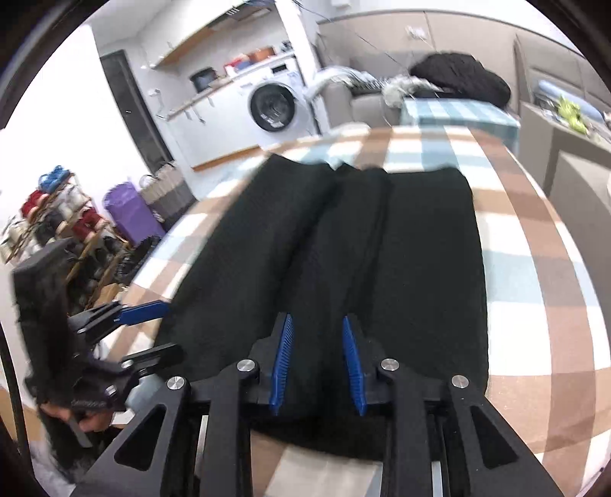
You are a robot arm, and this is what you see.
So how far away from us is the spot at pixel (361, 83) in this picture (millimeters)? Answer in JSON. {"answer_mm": 1358}
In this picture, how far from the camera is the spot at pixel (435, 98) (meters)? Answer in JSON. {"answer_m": 1.076}
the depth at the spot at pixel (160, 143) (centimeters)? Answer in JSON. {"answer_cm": 214.3}
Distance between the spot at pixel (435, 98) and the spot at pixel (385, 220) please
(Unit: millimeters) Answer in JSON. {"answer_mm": 1514}
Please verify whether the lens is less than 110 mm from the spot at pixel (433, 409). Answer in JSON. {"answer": true}
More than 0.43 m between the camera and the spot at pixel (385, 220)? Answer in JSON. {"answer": false}
